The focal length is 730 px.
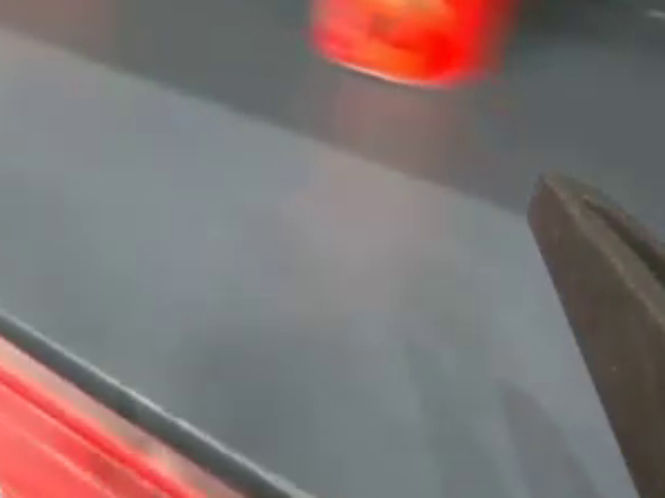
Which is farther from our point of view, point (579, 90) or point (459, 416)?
point (579, 90)

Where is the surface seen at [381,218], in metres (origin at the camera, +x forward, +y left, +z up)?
(0.272, -0.017, 0.011)

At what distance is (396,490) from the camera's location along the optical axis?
0.19m

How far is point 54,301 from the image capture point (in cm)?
22.7

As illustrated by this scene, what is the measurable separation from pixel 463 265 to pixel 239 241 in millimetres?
77

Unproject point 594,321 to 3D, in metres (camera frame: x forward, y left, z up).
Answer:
(0.114, -0.037, -0.010)

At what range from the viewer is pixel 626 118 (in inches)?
13.01

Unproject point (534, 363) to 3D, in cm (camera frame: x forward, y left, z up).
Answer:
(23.0, -5.8, -3.4)

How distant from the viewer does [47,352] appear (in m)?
0.21

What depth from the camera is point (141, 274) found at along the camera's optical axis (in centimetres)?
23.9

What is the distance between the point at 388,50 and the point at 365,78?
1.6 cm

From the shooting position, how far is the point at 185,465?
0.637ft

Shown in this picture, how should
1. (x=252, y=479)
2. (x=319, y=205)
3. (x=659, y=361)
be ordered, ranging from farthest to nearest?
1. (x=319, y=205)
2. (x=252, y=479)
3. (x=659, y=361)

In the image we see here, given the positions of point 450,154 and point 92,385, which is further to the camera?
point 450,154

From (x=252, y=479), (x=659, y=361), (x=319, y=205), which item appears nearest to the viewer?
(x=659, y=361)

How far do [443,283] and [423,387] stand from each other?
4.4cm

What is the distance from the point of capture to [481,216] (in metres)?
0.28

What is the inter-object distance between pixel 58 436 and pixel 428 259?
0.13m

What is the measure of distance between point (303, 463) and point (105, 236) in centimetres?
10.9

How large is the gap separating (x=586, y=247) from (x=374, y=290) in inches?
5.27

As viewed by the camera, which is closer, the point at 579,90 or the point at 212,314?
the point at 212,314

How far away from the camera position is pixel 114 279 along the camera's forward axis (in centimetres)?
23.6

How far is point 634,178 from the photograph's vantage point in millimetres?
303
